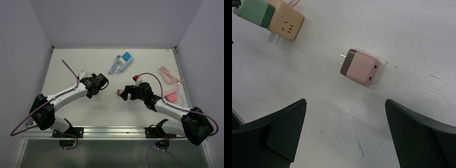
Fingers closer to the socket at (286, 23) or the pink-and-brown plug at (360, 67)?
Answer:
It's the pink-and-brown plug.
